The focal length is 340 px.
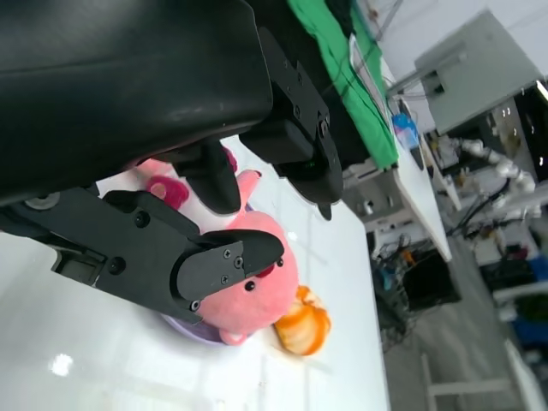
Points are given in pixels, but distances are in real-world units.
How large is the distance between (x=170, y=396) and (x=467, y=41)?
1.701 metres

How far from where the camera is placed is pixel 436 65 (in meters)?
1.485

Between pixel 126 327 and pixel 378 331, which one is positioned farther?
pixel 378 331

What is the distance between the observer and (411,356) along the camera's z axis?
2.859 m

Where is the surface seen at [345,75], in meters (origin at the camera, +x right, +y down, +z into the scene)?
(0.174, -0.338, 0.881)

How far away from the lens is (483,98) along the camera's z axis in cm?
130.0

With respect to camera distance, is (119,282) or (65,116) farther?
(119,282)

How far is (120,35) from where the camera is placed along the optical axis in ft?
0.198

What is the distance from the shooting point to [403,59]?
2.017 metres

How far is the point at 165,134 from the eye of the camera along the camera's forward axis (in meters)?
0.069

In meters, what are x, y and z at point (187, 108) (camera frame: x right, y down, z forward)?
(-0.019, -0.020, 0.070)

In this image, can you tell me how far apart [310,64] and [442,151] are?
2657 millimetres

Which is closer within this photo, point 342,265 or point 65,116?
point 65,116

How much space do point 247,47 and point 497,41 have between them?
1.659m

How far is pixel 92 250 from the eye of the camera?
0.080 metres

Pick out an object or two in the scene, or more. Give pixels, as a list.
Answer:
- doll (249,283)

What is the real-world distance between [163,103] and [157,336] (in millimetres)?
294

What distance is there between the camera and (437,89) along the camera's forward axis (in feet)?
4.802
